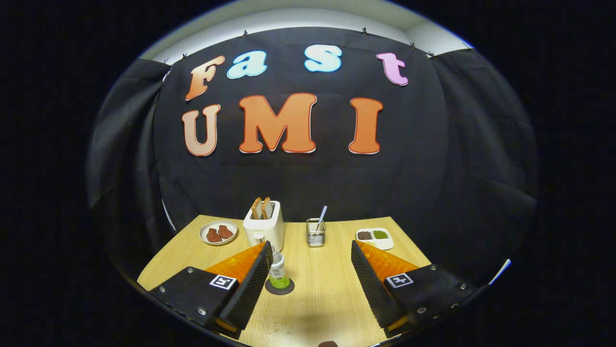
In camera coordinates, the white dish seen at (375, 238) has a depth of 577 mm.
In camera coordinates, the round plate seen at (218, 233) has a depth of 597 mm.
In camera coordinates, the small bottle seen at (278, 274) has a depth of 324 mm.
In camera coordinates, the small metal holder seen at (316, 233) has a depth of 588 mm.
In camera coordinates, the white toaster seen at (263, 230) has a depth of 475 mm.
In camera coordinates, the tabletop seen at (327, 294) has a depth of 347 mm.
